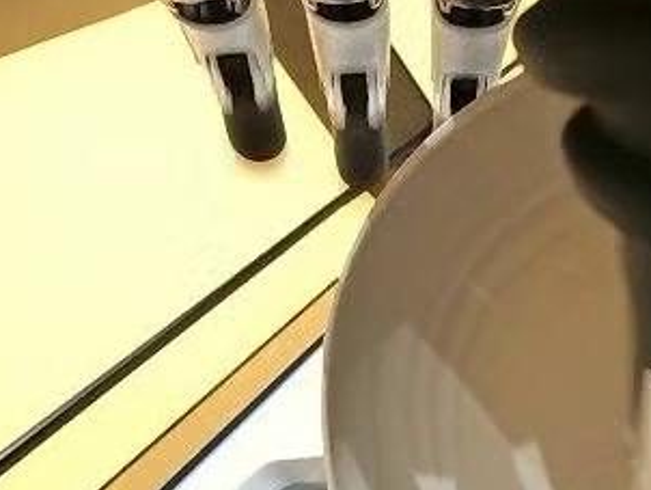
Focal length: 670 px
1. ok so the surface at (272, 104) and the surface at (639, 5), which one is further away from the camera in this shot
The surface at (272, 104)
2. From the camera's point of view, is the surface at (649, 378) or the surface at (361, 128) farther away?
The surface at (361, 128)
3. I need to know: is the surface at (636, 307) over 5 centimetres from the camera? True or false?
True
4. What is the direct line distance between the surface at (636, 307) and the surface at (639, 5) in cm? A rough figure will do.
About 3 centimetres
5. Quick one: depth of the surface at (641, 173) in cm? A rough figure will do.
About 6 centimetres
